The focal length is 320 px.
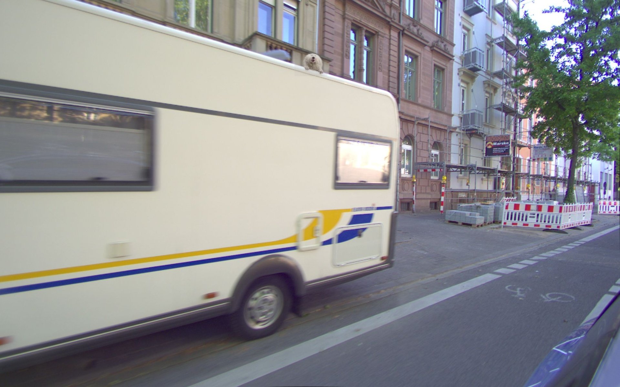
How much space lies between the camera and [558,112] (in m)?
17.6

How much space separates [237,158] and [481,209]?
41.7 feet

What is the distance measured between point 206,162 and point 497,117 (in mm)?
23587

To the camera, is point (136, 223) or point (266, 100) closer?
point (136, 223)

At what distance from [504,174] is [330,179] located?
2194 centimetres

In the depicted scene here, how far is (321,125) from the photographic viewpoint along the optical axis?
3.49 metres

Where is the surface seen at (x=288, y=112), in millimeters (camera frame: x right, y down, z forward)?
(-175, -768, 3285)

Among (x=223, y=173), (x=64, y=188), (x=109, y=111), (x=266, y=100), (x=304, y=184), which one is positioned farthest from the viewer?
(x=304, y=184)

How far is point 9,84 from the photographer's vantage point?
1941 millimetres

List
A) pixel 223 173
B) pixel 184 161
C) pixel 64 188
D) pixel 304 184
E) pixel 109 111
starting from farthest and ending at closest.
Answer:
pixel 304 184
pixel 223 173
pixel 184 161
pixel 109 111
pixel 64 188

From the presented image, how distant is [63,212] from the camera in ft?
7.19

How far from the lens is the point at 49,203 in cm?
214

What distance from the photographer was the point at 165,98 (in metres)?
2.55

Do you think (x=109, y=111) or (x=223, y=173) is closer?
(x=109, y=111)

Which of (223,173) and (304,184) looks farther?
(304,184)

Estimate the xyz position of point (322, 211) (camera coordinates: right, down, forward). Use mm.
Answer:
(192, 236, 3609)

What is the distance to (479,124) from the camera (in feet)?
59.5

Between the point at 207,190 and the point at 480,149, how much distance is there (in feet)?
68.9

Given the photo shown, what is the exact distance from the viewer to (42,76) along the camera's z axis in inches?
81.7

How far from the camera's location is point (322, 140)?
3591mm

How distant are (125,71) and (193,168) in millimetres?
841

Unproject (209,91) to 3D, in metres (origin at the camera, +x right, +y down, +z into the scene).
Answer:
(-0.83, -0.82, 2.76)

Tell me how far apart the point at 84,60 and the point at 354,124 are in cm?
268
